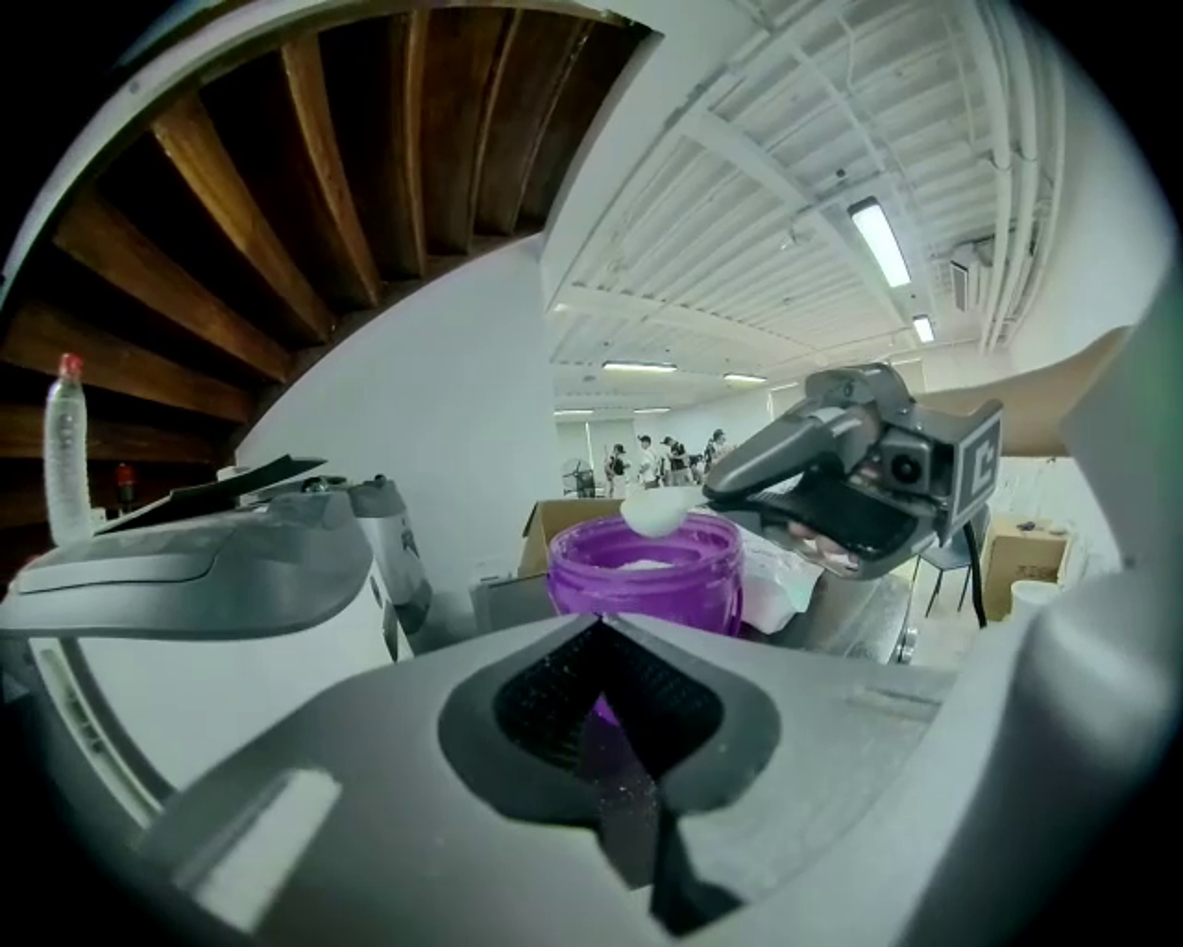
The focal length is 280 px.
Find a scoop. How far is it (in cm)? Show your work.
Location: (657, 515)
Edges: (622, 514), (694, 509)
Span in pixels = sqrt((694 - 622)^2 + (514 - 509)^2) = 72 px
Actual span: about 4.5 cm
Distance from the camera = focal length * actual span / span in pixels = 280 * 4.5 / 72 = 17.5 cm
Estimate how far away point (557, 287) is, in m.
1.794
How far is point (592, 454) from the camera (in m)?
4.945
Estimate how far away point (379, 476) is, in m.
0.871
